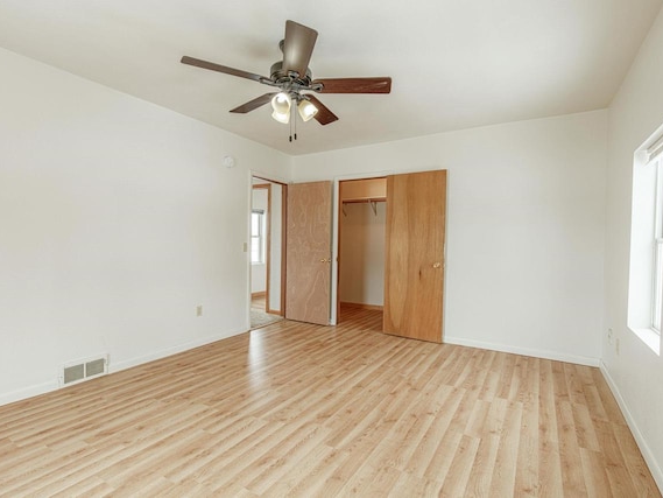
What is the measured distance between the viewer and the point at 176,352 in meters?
3.62

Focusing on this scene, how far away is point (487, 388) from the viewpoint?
9.08ft

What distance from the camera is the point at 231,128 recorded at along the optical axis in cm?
401

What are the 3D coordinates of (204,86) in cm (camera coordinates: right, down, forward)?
(-108, -138, 291)

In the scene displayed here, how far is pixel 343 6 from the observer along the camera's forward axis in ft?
6.11

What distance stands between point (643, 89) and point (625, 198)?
80cm

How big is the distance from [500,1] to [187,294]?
3653mm

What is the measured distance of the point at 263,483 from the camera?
168 cm

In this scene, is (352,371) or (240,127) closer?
(352,371)

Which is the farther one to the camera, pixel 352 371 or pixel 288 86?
pixel 352 371

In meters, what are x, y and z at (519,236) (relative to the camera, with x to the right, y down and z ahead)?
(2.04, -0.14, 3.58)

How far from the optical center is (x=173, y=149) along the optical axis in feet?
11.6

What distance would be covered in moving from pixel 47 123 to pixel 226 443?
2701 millimetres

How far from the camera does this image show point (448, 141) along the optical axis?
3.97 m

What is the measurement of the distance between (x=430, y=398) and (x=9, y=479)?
253 centimetres

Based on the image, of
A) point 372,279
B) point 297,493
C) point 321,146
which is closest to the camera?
point 297,493

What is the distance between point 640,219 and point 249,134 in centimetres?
390

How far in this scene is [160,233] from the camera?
136 inches

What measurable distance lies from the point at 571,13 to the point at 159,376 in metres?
3.97

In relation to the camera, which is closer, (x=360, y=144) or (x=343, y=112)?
(x=343, y=112)

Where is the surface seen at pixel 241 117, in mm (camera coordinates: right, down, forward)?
(-948, -1400, 3609)

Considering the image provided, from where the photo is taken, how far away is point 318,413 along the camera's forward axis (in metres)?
2.38

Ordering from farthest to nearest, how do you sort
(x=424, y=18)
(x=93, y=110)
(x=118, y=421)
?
1. (x=93, y=110)
2. (x=118, y=421)
3. (x=424, y=18)
